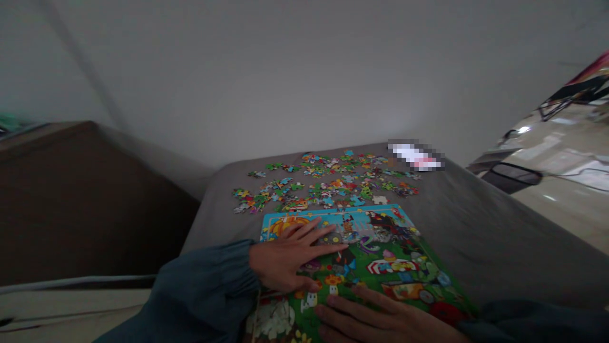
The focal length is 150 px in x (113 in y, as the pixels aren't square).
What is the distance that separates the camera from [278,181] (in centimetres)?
41.2

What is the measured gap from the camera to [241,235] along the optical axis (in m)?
0.30

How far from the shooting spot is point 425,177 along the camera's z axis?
405mm

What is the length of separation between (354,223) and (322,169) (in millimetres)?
213

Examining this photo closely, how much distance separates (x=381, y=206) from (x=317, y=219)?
15.1 centimetres

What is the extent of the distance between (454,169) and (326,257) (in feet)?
1.47

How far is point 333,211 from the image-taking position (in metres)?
0.34

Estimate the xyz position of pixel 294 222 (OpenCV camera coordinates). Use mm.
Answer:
(-31, 140, 319)

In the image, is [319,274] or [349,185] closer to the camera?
[319,274]

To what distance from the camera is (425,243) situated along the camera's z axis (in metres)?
0.27

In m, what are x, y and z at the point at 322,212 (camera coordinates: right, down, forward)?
(0.030, 0.118, 0.338)

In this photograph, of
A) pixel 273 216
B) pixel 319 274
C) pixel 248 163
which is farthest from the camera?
pixel 248 163

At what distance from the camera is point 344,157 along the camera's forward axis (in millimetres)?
500

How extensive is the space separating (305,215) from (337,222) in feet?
0.24

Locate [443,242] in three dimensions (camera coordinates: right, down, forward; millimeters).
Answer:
(238, 165, 270)

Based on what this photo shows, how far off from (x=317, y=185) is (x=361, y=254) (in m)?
0.21

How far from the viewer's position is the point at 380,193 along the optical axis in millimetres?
371

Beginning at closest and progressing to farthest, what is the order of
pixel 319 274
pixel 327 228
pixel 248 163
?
pixel 319 274 < pixel 327 228 < pixel 248 163

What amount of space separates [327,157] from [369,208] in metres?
0.24

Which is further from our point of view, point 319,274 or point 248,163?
point 248,163

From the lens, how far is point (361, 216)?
12.75 inches

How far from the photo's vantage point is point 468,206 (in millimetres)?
328

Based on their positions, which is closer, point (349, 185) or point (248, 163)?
point (349, 185)
